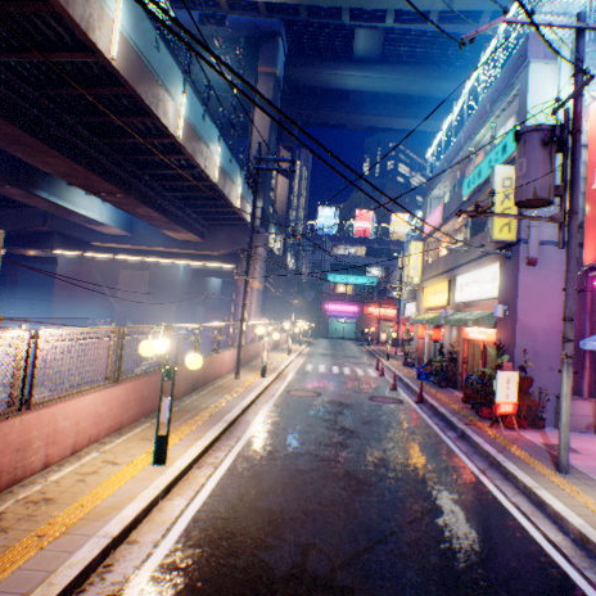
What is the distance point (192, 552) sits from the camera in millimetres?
5210

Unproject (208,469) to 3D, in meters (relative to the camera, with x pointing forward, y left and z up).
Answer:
(7.87, 1.62, -3.17)

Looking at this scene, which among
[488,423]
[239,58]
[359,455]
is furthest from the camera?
[239,58]

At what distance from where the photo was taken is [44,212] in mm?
32905

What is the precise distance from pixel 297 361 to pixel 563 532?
21474 millimetres

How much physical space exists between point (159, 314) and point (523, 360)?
36.3m

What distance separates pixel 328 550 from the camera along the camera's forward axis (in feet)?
17.6

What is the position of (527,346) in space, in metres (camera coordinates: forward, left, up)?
(12.32, -7.21, -1.51)

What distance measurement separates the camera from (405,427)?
468 inches

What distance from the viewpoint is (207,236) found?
31.6 meters

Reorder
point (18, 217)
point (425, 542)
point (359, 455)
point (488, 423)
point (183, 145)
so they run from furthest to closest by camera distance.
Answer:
point (18, 217) → point (183, 145) → point (488, 423) → point (359, 455) → point (425, 542)

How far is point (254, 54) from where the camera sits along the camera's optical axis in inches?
1315

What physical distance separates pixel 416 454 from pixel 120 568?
665 centimetres

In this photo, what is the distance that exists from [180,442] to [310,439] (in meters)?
3.07

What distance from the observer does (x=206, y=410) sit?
1155 centimetres

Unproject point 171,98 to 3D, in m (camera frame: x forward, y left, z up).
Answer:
(15.67, 4.64, 7.46)

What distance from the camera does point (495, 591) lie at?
462 cm

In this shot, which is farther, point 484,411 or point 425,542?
point 484,411

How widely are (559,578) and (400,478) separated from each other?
326 centimetres

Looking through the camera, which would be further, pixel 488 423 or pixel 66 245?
pixel 66 245

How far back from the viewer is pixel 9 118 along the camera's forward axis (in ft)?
42.7

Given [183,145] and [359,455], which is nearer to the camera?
[359,455]

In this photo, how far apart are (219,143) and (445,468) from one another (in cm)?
1885
